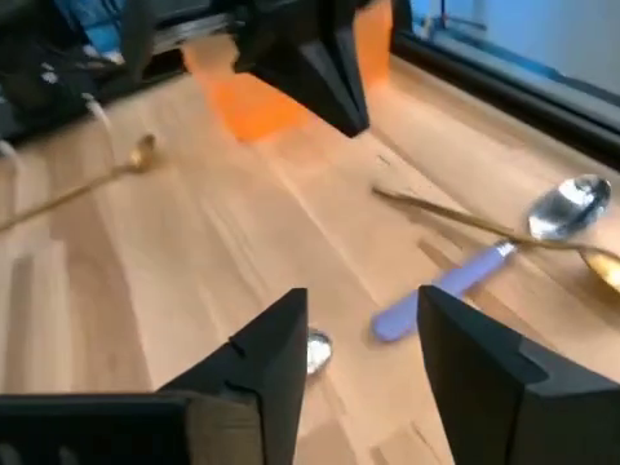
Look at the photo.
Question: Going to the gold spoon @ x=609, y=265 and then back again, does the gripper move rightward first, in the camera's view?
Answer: yes

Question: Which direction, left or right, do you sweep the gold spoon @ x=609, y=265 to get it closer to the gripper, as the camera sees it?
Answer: left

